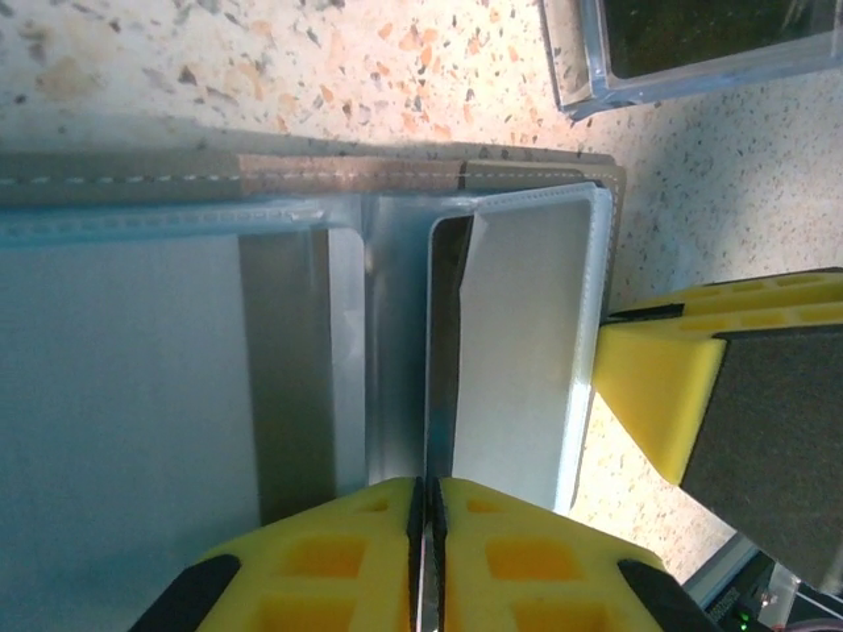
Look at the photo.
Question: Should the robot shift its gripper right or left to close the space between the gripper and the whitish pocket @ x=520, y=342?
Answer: Right.

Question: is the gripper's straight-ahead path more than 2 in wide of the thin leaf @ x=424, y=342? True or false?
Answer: False.

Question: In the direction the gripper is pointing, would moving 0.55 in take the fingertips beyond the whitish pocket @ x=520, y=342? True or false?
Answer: False.

